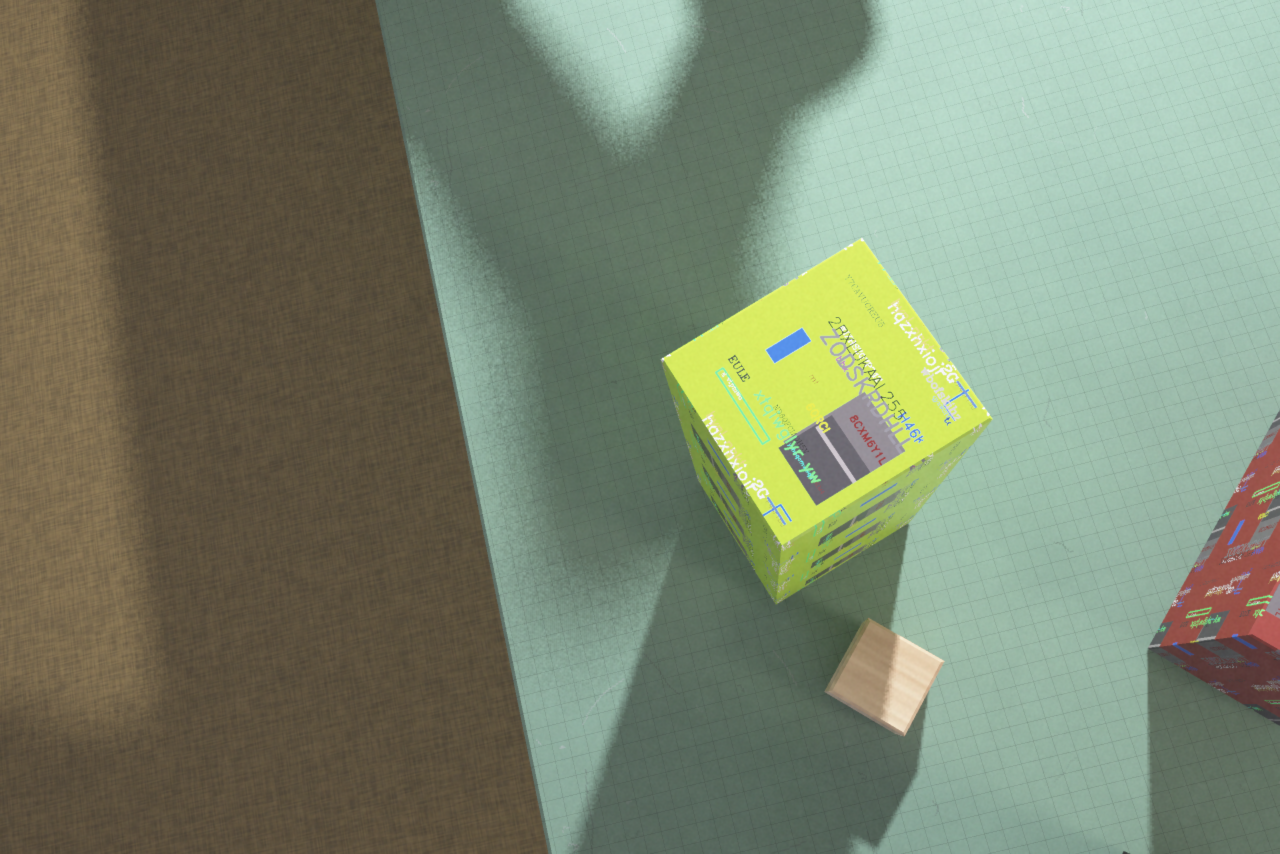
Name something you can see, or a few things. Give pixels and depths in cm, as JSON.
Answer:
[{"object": "cube", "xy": [884, 677], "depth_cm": 46.1}]

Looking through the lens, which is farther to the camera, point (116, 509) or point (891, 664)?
point (116, 509)

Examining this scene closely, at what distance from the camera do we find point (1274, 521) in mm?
424

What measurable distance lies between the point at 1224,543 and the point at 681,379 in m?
0.279

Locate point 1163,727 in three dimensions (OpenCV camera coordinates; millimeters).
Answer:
(228, 131, 477)

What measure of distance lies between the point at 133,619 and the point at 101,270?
1.398 ft

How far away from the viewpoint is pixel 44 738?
1.189 m

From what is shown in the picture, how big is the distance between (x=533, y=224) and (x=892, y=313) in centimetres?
28.0

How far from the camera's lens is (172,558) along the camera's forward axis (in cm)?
122.2

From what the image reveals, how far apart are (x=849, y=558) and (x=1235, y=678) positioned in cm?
16.2

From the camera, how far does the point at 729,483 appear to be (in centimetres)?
36.0

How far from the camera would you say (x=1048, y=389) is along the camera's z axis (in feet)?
1.699

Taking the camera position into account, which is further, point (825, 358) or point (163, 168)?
point (163, 168)

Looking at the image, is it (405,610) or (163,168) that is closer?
(405,610)

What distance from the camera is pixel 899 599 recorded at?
502 millimetres

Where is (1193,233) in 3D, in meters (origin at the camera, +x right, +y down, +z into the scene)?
(0.267, -0.093, 0.528)

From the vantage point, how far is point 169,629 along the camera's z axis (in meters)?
1.203

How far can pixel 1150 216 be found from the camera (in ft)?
1.747
